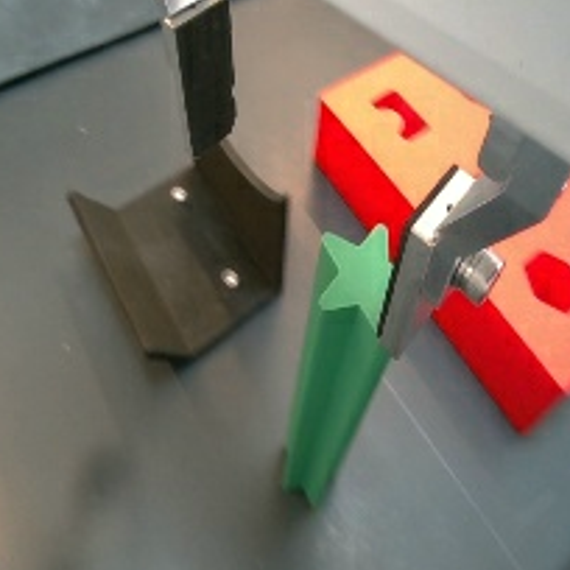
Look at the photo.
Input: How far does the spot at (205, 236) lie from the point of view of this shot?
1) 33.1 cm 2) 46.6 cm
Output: 1
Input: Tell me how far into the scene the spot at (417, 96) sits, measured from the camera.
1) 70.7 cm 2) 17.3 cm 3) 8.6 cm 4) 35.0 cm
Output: 4
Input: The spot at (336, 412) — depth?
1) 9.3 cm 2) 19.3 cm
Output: 2
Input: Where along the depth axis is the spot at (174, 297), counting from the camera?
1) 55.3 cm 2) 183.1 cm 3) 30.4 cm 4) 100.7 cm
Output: 3
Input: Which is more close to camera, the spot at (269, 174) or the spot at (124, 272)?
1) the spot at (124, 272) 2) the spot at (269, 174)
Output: 1
